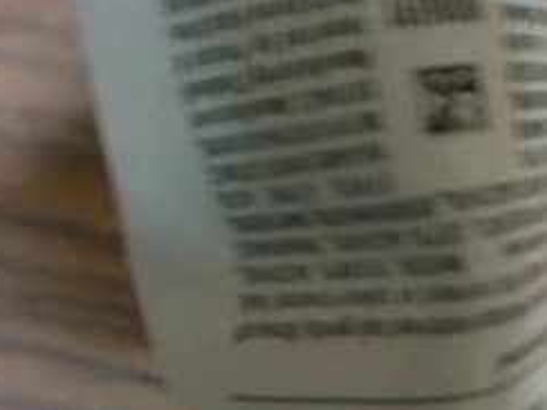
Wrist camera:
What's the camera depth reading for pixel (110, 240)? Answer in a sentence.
The distance from the camera to pixel (110, 240) is 13.3 cm.
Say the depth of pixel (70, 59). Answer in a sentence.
Seen from the camera, pixel (70, 59) lies at a depth of 13.1 cm.
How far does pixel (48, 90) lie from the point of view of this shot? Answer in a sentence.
Looking through the camera, pixel (48, 90) is about 13.1 cm away.
